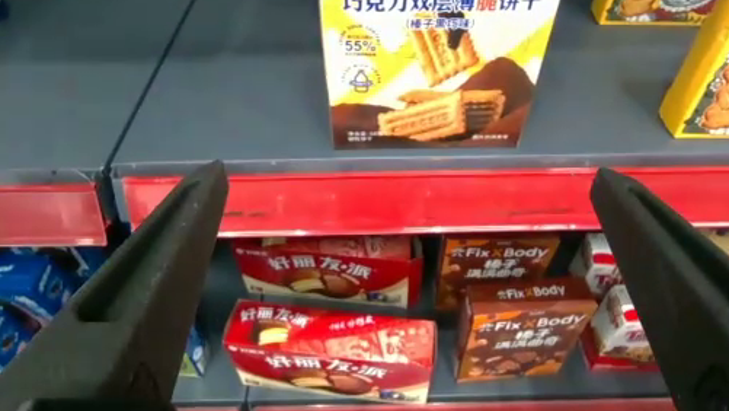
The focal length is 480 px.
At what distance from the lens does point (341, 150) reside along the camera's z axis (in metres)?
0.287

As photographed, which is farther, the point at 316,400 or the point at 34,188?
the point at 316,400

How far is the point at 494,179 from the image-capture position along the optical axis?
27.9 centimetres

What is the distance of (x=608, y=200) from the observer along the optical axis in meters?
0.111

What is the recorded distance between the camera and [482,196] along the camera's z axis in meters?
0.283

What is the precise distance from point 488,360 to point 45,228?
0.442 m

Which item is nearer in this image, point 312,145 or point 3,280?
point 312,145

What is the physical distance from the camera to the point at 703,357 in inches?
3.10

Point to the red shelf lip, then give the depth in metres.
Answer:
(397,197), 0.285 metres

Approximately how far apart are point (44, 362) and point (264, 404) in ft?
1.841

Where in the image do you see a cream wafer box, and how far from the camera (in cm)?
(437, 32), 23.4 cm

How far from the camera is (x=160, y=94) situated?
33.8 cm

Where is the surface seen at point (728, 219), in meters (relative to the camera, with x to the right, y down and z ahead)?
(0.236, 0.009, 0.300)

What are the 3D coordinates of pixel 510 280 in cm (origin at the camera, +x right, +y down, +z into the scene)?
(17.8, 9.1, 58.0)

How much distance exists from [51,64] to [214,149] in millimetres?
179

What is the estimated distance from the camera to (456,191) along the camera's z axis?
282 mm

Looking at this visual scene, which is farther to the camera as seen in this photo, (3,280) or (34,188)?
(3,280)

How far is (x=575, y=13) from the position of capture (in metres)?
0.409
